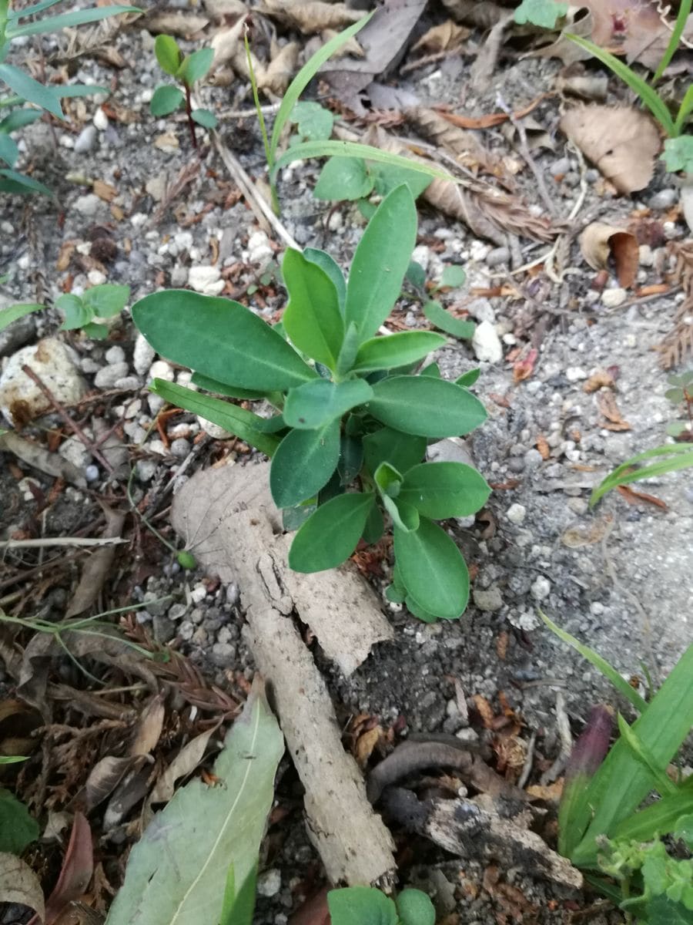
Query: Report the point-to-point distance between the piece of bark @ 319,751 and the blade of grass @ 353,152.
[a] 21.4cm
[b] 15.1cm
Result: a
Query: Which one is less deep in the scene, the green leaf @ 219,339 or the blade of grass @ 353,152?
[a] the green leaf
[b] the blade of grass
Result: a
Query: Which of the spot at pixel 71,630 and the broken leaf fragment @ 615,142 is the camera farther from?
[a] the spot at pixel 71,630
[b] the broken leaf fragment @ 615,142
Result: b
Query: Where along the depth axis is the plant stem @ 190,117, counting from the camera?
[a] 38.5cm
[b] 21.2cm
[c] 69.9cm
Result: a
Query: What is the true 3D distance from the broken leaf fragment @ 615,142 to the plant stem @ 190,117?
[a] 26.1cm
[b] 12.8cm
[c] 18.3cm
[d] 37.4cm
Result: c
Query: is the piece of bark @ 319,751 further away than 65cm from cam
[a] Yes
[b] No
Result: b
